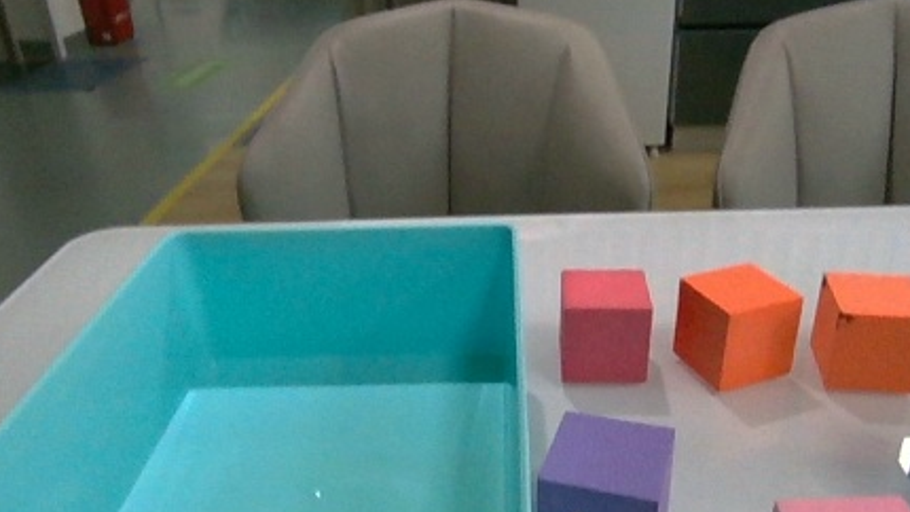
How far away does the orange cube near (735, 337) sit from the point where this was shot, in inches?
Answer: About 21.5 inches from the camera.
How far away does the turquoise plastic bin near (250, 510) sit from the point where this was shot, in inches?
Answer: About 18.7 inches from the camera.
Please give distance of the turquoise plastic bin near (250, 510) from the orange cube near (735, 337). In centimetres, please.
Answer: ~31.7 centimetres
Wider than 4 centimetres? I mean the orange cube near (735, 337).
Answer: yes
